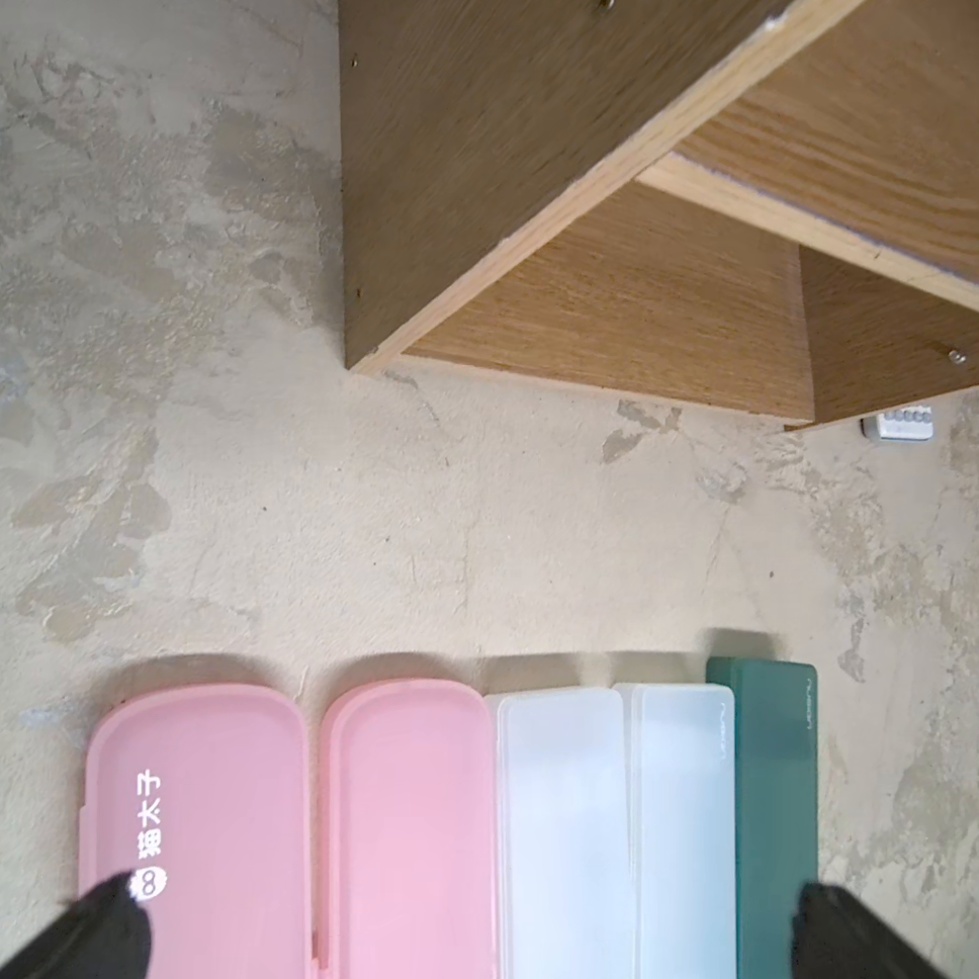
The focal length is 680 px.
Query: Looking at the wrist feed, should the fingers be moved up or down to point at the pink case seen at 409,940?
Result: Aiming the end effector at the pink case seen at 409,940 requires, in the camera image, a move down.
Query: Figure out the distance from the fingertips to the dark green case seen at 773,687. I need it in m.
Result: The distance from the fingertips to the dark green case seen at 773,687 is 0.342 m.
Query: Lateral shift needed to align the end effector with the pink case seen at 409,940 (m)?
Result: Measured sideways from the fingers, the position of the pink case seen at 409,940 is 0.029 m to the left.
Query: Tell me the along-axis distance from the gripper's tips to the pink case seen at 409,940. I need it in m.
Result: Only counting the approach direction, the pink case seen at 409,940 is forward of the fingertip plane by 0.110 m.
